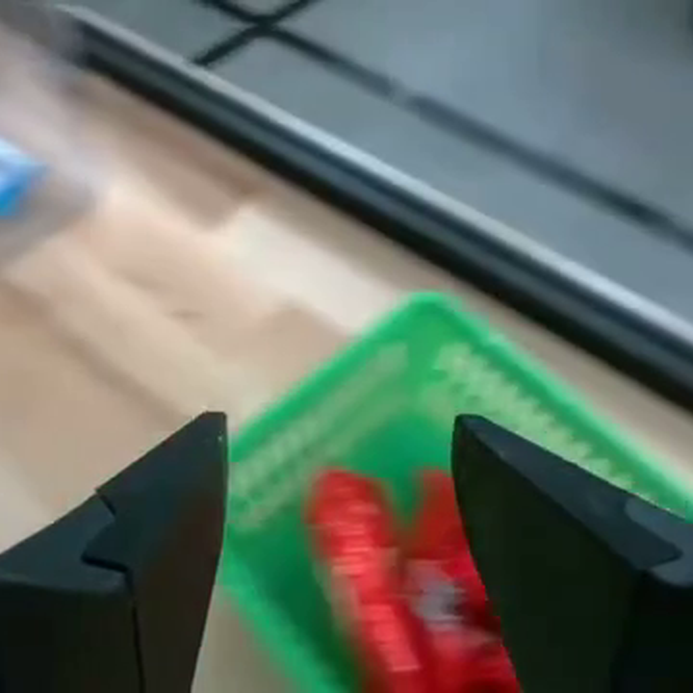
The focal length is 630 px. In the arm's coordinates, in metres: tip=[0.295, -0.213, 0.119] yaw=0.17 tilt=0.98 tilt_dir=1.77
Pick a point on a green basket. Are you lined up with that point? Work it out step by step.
Green basket: at (430, 368)
Where the gripper would land, going straight down: (347, 577)
Offset right in the image ≈ 0.032 m
Offset up in the image ≈ 0.073 m
Image right, in the arm's axes = (cos(yaw), sin(yaw)) = (cos(0.17), sin(0.17)) = (0.986, 0.169)
Image up, in the arm's axes = (-sin(yaw), cos(yaw)) = (-0.169, 0.986)
Move = offset right * image right + offset up * image up = 0.032 * (0.986, 0.169) + 0.073 * (-0.169, 0.986) = (0.019, 0.077) m
Goal = tip + move = (0.295, -0.213) + (0.019, 0.077) = (0.314, -0.136) m
Length of the move = sqrt(0.019^2 + 0.077^2) = 0.079 m
Lined up (within 0.02 m)? 0.079 >= 0.02, so no
